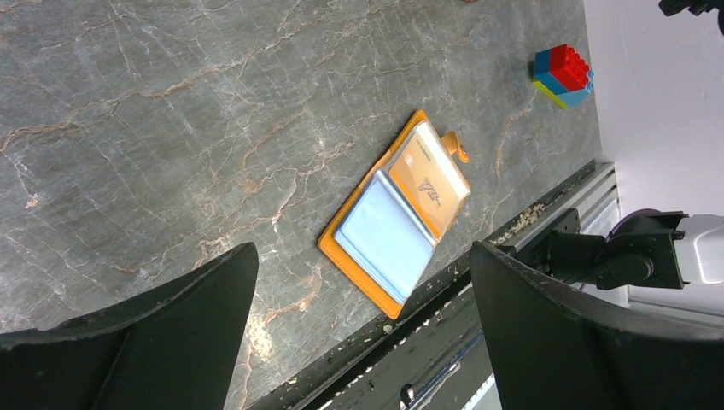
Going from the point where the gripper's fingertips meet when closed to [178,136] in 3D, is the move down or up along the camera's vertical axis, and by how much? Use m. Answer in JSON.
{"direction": "up", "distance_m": 0.059}

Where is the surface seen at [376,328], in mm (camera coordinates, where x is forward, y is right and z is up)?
(314, 7, -103)

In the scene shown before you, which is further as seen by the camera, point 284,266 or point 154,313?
point 284,266

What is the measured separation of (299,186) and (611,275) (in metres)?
0.364

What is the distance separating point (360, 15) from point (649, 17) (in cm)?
52.5

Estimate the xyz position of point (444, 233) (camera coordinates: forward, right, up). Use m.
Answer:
(0.365, 0.075, -0.026)

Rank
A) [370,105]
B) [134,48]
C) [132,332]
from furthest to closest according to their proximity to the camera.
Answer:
[370,105]
[134,48]
[132,332]

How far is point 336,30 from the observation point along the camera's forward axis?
281mm

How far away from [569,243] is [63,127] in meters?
0.499

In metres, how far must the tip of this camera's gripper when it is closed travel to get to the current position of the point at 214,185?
0.122

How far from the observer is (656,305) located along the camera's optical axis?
2.209 ft

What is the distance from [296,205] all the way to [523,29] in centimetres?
39.1

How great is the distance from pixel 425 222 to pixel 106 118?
0.788 feet

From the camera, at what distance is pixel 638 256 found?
383 millimetres

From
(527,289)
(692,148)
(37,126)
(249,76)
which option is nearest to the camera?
(527,289)

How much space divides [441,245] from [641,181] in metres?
0.501

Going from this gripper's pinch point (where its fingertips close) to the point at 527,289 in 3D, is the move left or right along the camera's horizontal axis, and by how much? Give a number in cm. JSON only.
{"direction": "right", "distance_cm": 4.4}

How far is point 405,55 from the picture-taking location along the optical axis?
32.8 centimetres

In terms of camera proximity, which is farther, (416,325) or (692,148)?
(692,148)

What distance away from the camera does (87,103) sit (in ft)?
0.603

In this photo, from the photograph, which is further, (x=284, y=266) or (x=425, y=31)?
(x=425, y=31)

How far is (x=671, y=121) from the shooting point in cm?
58.3

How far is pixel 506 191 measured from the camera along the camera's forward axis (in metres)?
0.439

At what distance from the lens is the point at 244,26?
23.5 centimetres

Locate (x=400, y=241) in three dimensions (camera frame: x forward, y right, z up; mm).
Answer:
(311, 27, -29)

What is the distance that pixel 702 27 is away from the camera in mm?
523

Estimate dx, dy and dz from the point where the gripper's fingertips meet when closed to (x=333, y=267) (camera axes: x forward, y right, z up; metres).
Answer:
(0.130, -0.024, -0.028)
